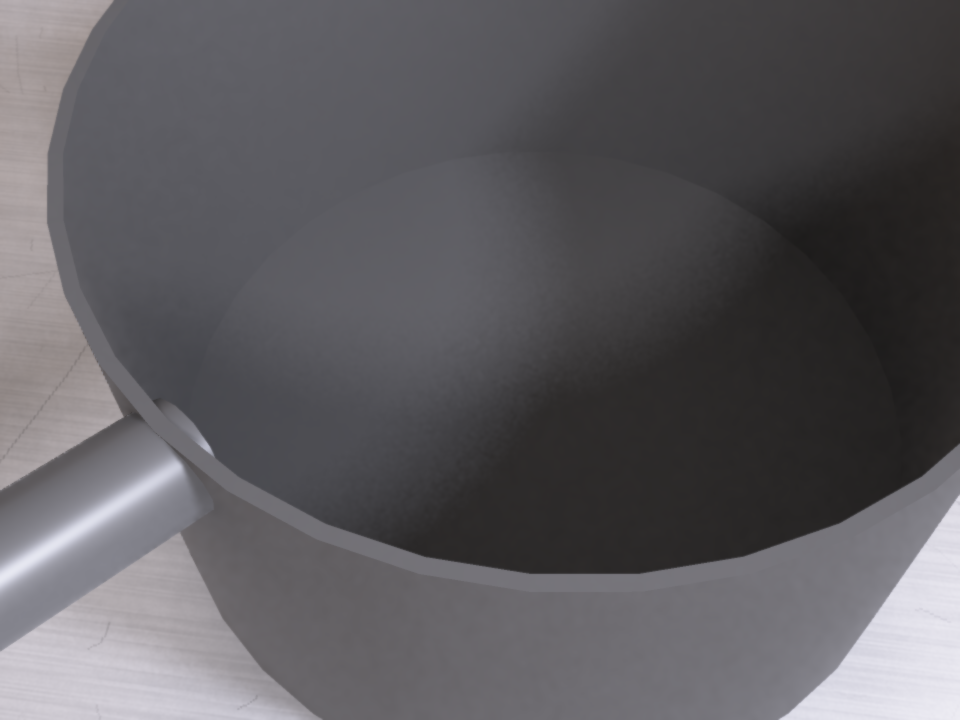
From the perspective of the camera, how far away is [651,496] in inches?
13.43

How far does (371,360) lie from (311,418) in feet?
0.078

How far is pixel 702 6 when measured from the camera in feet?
1.147

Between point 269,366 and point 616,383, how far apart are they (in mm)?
94

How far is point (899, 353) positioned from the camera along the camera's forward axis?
0.351m

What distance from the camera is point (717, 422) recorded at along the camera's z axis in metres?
0.353

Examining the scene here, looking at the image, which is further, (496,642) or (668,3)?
(668,3)

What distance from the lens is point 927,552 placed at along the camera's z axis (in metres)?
0.337

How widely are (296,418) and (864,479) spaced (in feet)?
0.487

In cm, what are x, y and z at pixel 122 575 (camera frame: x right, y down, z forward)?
(-8.9, 5.4, 33.4)

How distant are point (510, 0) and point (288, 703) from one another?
0.190m

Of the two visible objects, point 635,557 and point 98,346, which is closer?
point 98,346

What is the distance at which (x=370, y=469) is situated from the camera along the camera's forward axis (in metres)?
0.346

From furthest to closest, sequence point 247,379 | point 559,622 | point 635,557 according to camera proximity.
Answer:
point 247,379 > point 635,557 > point 559,622

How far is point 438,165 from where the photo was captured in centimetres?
40.4

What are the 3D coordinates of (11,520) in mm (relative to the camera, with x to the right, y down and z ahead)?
(-73, 25, 209)

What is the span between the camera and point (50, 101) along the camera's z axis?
424 millimetres

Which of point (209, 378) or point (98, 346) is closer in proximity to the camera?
point (98, 346)

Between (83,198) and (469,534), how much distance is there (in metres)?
0.127

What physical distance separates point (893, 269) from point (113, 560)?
0.218m

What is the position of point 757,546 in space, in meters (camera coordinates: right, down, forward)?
(0.069, 0.046, 0.333)

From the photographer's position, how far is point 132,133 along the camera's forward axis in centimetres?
29.7

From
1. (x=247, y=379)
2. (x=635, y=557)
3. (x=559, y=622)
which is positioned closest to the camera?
(x=559, y=622)
